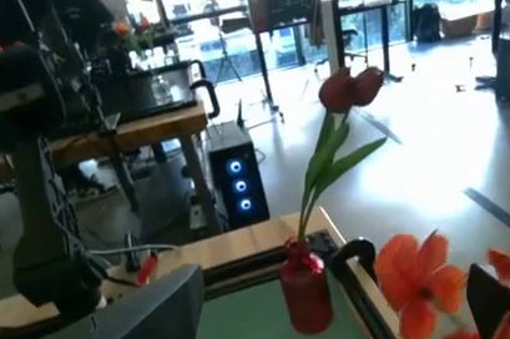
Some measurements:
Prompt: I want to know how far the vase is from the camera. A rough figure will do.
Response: 49cm.

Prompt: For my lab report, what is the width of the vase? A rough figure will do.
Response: 6cm.

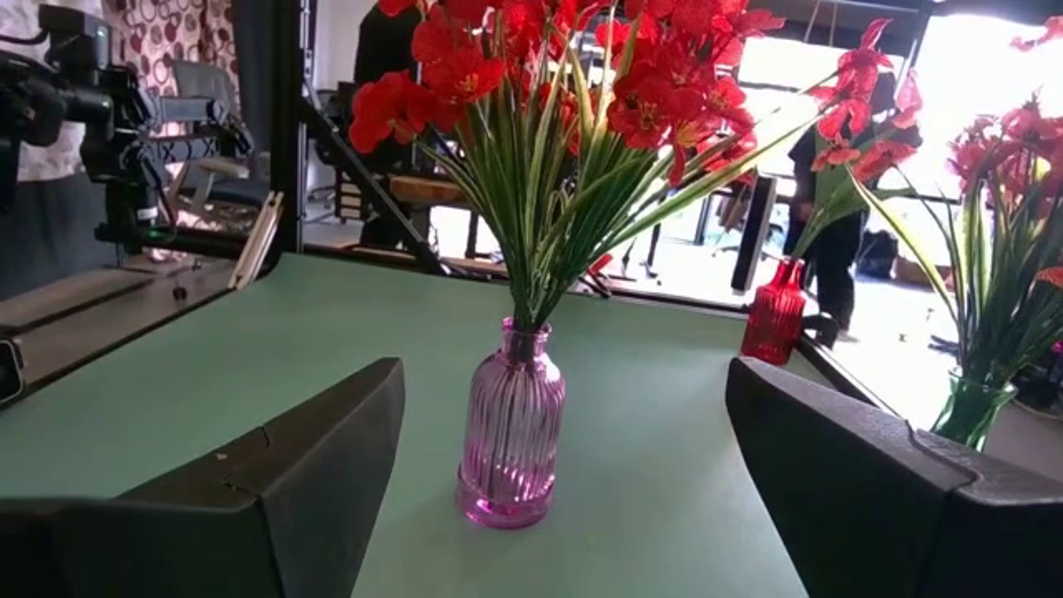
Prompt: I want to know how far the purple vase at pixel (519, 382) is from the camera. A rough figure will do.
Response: 32cm.

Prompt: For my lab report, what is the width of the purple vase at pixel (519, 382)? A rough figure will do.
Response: 6cm.

